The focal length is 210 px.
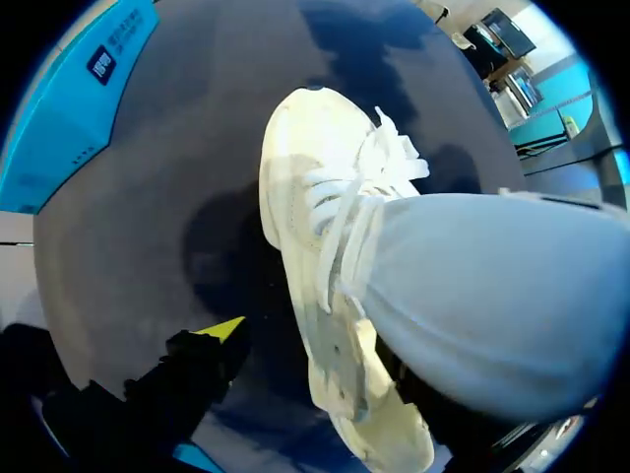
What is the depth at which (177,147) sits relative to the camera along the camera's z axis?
154mm

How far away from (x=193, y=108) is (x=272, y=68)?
0.313 feet

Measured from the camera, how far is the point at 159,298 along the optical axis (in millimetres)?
150

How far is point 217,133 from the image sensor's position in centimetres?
16.0

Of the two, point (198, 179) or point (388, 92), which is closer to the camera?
point (198, 179)

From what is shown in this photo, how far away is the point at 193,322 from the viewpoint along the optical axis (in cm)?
15.4

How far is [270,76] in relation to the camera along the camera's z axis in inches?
6.56

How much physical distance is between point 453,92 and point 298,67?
236 mm

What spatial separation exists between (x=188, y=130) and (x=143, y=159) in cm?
5.8

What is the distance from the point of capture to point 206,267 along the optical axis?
0.517ft

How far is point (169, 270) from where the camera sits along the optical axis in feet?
0.50

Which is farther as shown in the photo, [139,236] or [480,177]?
[480,177]

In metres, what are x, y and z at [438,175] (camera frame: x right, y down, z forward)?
(0.136, -0.072, 0.189)

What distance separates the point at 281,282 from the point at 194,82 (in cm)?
24.0

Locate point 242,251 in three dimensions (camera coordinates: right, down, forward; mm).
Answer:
(-57, 8, 162)

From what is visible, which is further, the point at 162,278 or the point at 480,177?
the point at 480,177

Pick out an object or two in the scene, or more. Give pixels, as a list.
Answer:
- shoe [324,228]

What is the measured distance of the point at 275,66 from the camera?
16.7 cm
